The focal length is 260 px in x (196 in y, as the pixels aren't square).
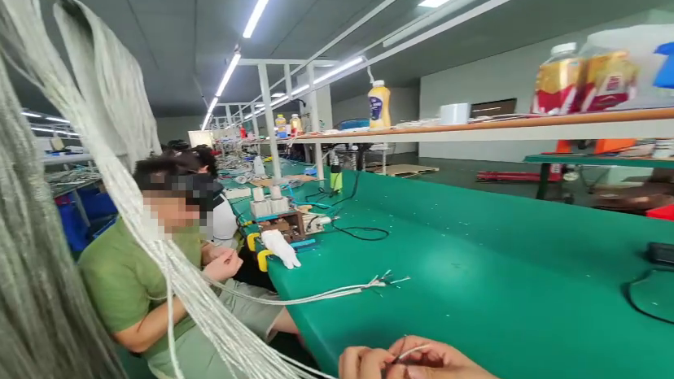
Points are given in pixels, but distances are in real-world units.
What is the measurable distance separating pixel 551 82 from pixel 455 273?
56.6cm

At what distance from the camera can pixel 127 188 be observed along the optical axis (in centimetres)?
34.4

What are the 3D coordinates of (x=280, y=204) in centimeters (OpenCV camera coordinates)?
(-17.5, 6.0, 77.7)

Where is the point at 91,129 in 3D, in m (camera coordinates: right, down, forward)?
(-0.377, -0.123, 0.328)

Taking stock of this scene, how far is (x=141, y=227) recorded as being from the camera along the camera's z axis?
342mm

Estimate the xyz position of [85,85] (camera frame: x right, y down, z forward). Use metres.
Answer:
(-0.775, -0.430, 0.647)

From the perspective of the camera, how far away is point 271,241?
0.734 m

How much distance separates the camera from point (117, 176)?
0.342 metres

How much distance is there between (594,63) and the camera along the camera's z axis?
22.32 inches

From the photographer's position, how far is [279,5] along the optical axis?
88.40 inches

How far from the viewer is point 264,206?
75.1 cm

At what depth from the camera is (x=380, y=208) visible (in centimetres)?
117.4

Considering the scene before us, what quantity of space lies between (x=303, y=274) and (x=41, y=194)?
1.982 ft

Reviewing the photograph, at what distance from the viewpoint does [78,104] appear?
12.52 inches
